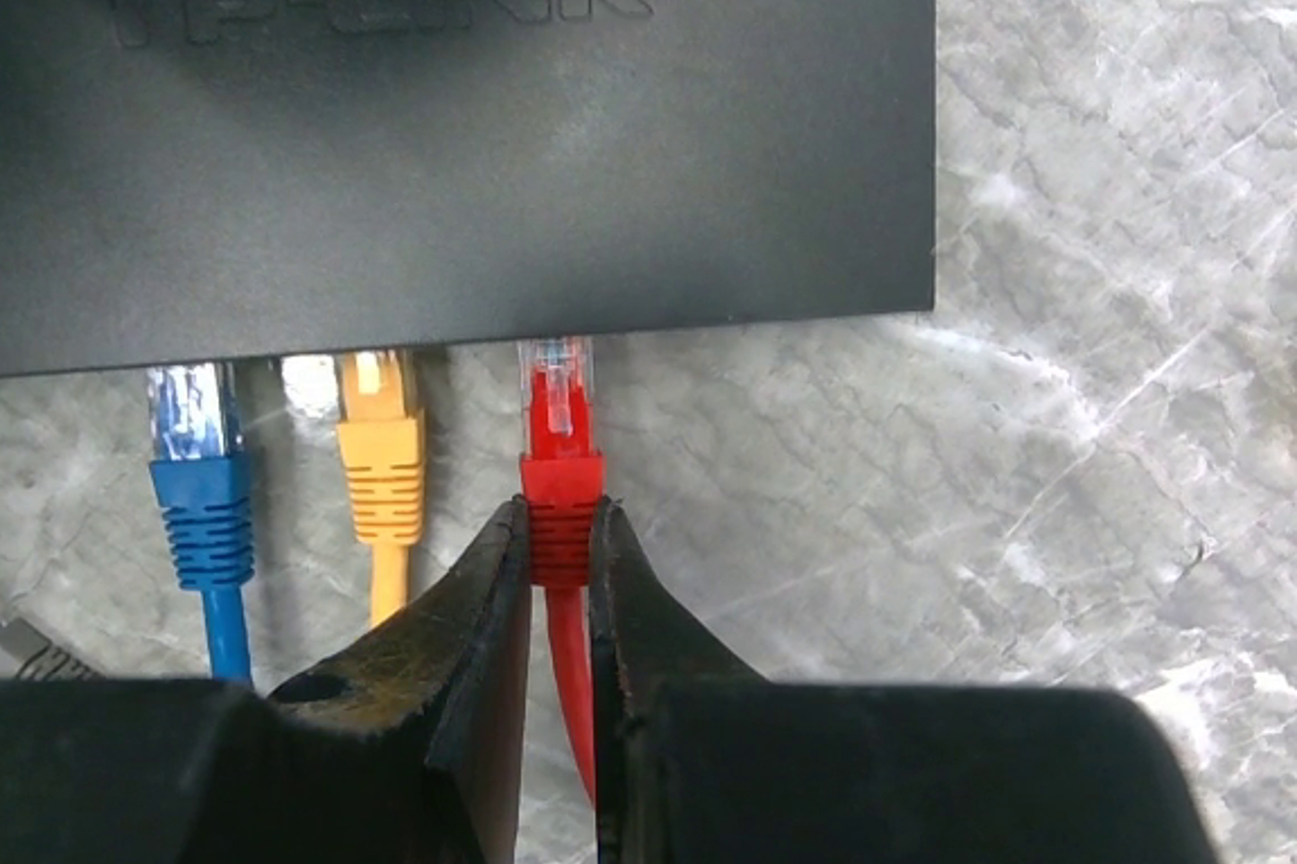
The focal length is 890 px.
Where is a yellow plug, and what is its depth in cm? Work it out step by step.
Position in the image: (382, 429)
Edge pixels: (350, 488), (422, 488)
Apparent span = 422 - 350 = 72 px
True span ≈ 1.2 cm
Depth = focal length * true span / apparent span = 890 * 1.2 / 72 = 14.8 cm
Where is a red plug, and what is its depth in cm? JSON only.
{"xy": [562, 470], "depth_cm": 14.2}
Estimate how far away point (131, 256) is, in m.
0.12
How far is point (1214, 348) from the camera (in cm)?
16.2
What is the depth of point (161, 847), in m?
0.03
